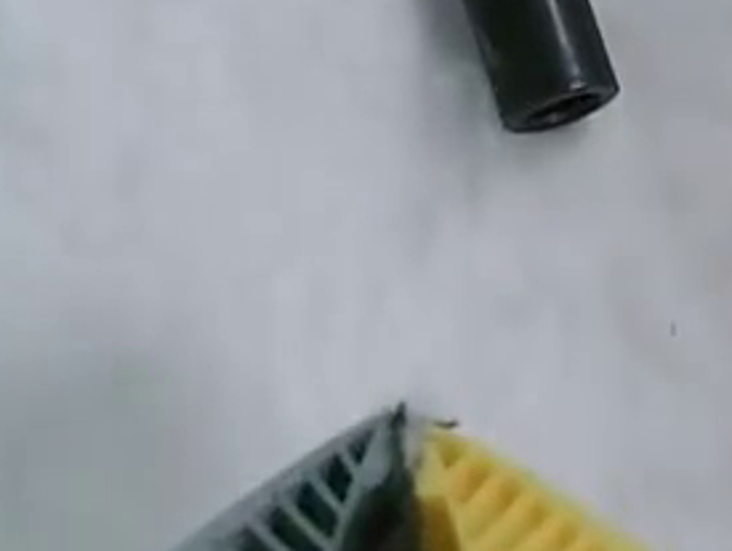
Seen from the camera, the point at [248, 435] lies at a depth of 18cm.
The range from the camera to the point at [688, 403] is 17cm.
From the viewpoint of this photo, the point at [467, 57] is 18cm away.
From where the picture was taken, the point at [19, 304] is about 18cm away.
The camera's distance to the point at [717, 14] comes out to 18cm.
Looking through the camera, the point at [632, 187] is about 18cm away.
